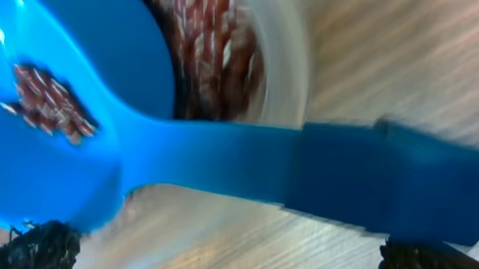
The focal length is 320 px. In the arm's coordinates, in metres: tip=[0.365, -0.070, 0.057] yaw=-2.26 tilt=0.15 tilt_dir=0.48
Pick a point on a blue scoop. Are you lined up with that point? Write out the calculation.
Blue scoop: pixel (42, 182)
Spot straight below the gripper: (252, 145)
Error right in the image: about -0.076 m
Error up in the image: about 0.001 m
Image right, in the arm's axes = (cos(yaw), sin(yaw)) = (cos(-2.26), sin(-2.26)) = (-0.636, -0.772)
Image up, in the arm's axes = (-sin(yaw), cos(yaw)) = (0.772, -0.636)
Move = error right * image right + error up * image up = -0.076 * (-0.636, -0.772) + 0.001 * (0.772, -0.636) = (0.049, 0.058) m
Target = tip + move = (0.365, -0.070) + (0.049, 0.058) = (0.414, -0.012) m
Length of the move = sqrt(0.049^2 + 0.058^2) = 0.076 m
Lined up (within 0.02 m)? 0.076 >= 0.02, so no
